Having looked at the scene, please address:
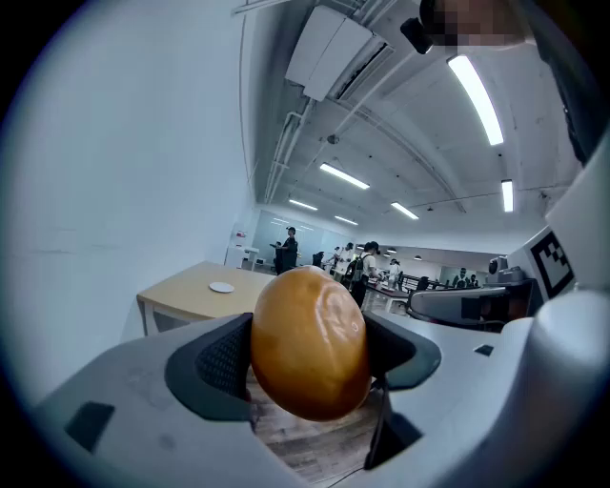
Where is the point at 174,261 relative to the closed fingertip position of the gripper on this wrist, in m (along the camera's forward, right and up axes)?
(0.586, -0.809, -0.051)

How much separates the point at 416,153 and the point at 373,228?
3.982 meters

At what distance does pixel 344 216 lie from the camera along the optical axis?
5786 millimetres

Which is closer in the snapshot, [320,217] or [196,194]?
[196,194]

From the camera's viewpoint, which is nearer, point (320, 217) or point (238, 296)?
point (238, 296)

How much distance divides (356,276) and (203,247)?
6.512 feet

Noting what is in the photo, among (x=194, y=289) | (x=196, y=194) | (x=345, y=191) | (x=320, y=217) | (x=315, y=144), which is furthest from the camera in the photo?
(x=320, y=217)

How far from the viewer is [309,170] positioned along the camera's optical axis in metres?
4.147

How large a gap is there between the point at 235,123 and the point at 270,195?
3836 mm

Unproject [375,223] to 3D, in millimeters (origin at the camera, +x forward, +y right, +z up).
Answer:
(5671, 2888, 883)

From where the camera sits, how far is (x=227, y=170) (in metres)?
1.212

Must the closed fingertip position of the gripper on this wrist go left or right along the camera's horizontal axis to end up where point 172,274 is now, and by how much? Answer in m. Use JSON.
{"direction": "left", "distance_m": 0.825}

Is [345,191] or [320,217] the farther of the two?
[320,217]

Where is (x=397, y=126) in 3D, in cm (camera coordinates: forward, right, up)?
(161.5, 141.0, 182.3)

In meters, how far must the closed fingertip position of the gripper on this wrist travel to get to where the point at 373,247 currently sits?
2.423

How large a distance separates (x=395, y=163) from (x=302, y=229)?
383.1cm

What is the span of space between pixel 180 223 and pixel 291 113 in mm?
1747

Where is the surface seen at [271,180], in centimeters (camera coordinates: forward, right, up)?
(350.3, -91.0, 166.4)

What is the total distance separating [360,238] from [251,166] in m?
5.033

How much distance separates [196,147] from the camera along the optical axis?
0.580 metres

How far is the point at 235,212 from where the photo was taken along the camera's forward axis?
7.424ft

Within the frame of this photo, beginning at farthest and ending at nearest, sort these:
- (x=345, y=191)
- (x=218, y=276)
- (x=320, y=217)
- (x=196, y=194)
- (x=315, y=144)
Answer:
(x=320, y=217) → (x=345, y=191) → (x=315, y=144) → (x=218, y=276) → (x=196, y=194)

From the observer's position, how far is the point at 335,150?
2949 millimetres

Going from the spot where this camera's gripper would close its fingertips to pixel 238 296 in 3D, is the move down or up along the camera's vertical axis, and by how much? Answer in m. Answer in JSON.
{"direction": "down", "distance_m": 0.253}

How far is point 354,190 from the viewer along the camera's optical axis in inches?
182.46

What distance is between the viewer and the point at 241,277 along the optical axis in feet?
3.732

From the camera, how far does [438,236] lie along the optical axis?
3920 mm
